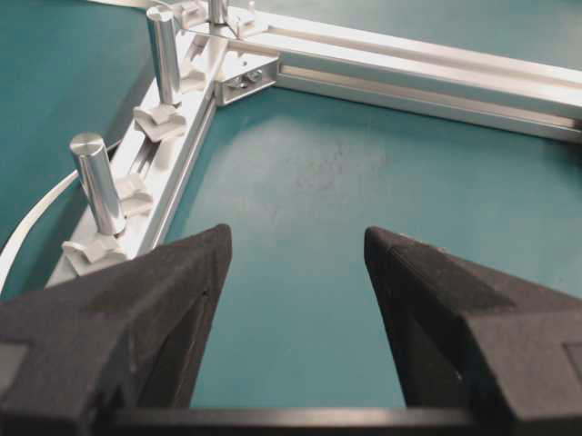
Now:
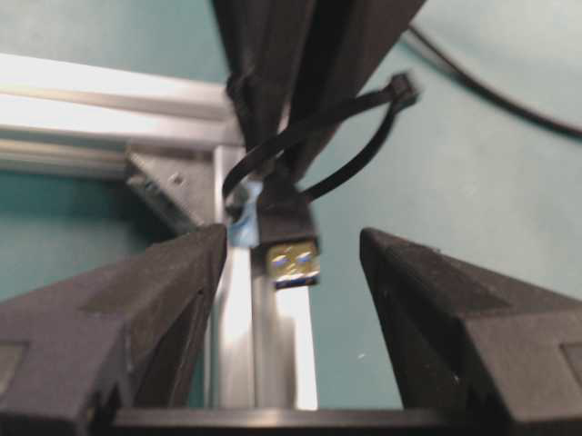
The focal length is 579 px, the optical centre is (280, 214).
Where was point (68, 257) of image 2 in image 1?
[547, 180]
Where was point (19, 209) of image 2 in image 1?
[511, 150]
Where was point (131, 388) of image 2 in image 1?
on the gripper
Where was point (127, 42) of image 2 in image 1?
[551, 62]
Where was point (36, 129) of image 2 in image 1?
[541, 99]
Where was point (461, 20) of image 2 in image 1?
out of view
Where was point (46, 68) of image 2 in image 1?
[539, 67]
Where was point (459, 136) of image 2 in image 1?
out of view
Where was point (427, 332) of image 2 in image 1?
on the gripper
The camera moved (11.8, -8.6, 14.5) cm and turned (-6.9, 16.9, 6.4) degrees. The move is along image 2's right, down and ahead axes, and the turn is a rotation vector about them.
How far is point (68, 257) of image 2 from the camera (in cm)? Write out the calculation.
In image 1: (547, 180)
Lens distortion: small
With the camera's turn undone = (547, 180) rotated by (6.9, -16.9, -6.4) degrees = (354, 96)
Shift in x = 354 - 68 = 286 px
Pixels from centre = 354 - 280 = 74 px
Depth = (focal length * move right - pixels from centre * move ahead) / shift = (579 * 11.8 - 74 * 14.5) / 286 = (6832.2 - 1073) / 286 = 5759.2 / 286 = 20.1 cm
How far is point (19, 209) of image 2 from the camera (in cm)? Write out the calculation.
In image 1: (511, 150)
Lens distortion: small
With the camera's turn undone = (511, 150) rotated by (6.9, -16.9, -6.4) degrees = (320, 69)
Shift in x = 320 - 19 = 301 px
Pixels from centre = 320 - 280 = 40 px
Depth = (focal length * move right - pixels from centre * move ahead) / shift = (579 * 11.8 - 40 * 14.5) / 301 = (6832.2 - 580) / 301 = 6252.2 / 301 = 20.8 cm
